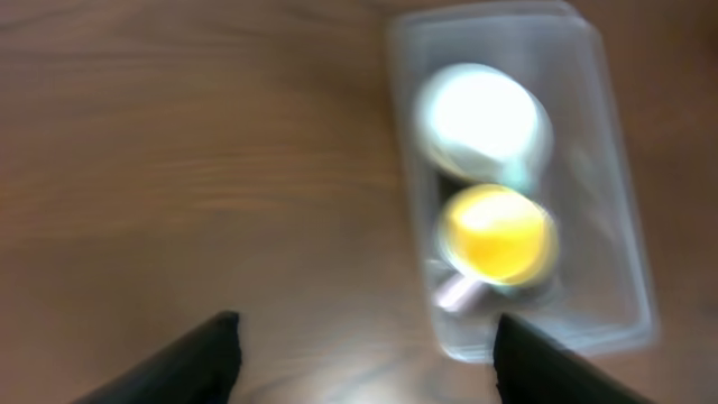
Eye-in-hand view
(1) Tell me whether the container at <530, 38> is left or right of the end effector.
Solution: The answer is right.
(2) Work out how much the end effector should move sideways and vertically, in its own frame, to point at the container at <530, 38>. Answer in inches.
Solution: Go 7.2 inches to the right and 2.3 inches up.
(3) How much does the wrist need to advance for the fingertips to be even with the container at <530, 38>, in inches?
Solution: Roughly 14.1 inches ahead of the tips.
